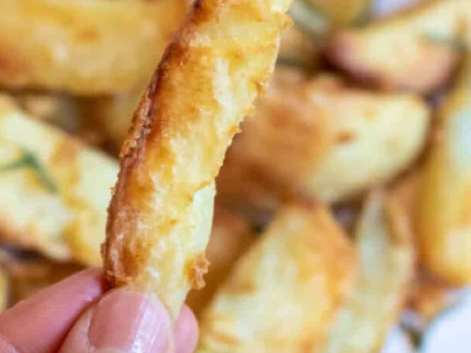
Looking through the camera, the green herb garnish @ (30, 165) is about 34.1 cm away.
